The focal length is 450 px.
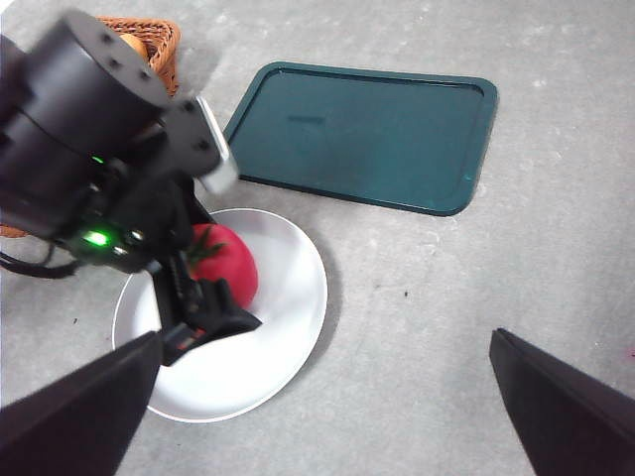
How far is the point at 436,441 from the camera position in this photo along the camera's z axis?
1.002 ft

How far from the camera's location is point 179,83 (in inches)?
21.89

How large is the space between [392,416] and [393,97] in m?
0.31

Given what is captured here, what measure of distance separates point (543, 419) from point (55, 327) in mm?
436

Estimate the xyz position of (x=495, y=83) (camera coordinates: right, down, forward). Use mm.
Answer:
(172, -155, 454)

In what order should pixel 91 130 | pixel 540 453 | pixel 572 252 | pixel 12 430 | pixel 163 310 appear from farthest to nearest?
1. pixel 572 252
2. pixel 163 310
3. pixel 91 130
4. pixel 540 453
5. pixel 12 430

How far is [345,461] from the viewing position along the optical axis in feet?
1.02

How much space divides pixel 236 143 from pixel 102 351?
24.2 centimetres

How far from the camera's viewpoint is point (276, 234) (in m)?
0.41

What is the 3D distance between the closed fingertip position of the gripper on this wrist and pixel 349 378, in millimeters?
229

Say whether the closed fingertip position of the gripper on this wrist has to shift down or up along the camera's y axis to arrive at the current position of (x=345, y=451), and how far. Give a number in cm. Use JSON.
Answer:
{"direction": "down", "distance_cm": 12.1}

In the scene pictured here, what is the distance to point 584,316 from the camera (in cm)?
32.6

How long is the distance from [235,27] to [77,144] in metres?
0.45

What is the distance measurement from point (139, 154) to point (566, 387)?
9.15 inches

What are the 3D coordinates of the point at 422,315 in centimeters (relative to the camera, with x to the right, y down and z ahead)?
(7.6, 6.2, 35.1)

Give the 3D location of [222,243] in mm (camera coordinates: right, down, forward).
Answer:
(-75, 5, 326)

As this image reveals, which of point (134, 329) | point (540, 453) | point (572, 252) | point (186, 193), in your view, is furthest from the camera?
point (134, 329)

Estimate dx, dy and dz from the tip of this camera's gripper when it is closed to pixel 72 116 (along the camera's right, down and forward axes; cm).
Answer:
(-11.6, -8.4, 8.2)

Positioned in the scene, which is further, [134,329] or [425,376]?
[134,329]

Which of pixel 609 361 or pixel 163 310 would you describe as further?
pixel 609 361

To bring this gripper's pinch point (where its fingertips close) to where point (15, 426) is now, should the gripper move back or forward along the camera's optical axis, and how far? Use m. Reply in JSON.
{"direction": "back", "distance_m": 0.047}

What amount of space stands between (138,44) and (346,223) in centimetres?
32.7

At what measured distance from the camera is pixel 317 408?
33.2 cm

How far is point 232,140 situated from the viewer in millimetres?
487

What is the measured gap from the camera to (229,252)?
328 millimetres

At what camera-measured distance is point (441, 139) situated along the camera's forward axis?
16.90 inches

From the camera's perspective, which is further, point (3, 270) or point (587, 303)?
point (3, 270)
